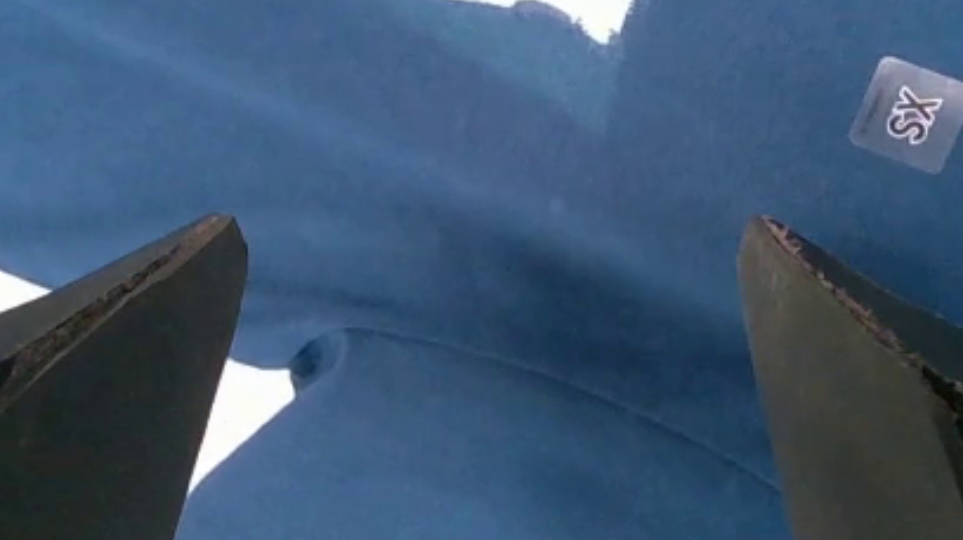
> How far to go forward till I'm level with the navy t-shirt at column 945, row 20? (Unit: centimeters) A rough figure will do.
About 5 centimeters.
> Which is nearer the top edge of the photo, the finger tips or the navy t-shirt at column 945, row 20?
The navy t-shirt at column 945, row 20 is nearer the top of the photo than the finger tips.
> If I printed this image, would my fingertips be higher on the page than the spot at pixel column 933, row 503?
Yes.
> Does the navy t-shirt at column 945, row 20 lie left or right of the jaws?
Right for the navy t-shirt at column 945, row 20.
